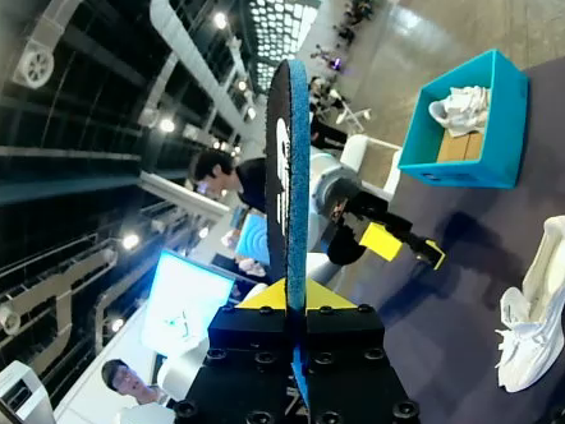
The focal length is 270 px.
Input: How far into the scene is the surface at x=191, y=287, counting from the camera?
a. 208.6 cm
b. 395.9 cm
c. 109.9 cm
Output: a
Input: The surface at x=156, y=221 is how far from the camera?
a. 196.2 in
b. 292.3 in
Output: b
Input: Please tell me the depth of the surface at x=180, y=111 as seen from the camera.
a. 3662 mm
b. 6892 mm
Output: b
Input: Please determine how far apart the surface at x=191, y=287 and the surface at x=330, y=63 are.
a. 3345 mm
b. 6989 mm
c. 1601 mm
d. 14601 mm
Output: b
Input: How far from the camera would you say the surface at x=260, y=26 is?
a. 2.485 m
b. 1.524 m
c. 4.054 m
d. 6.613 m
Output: d
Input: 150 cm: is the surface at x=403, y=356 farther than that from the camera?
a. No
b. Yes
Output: a
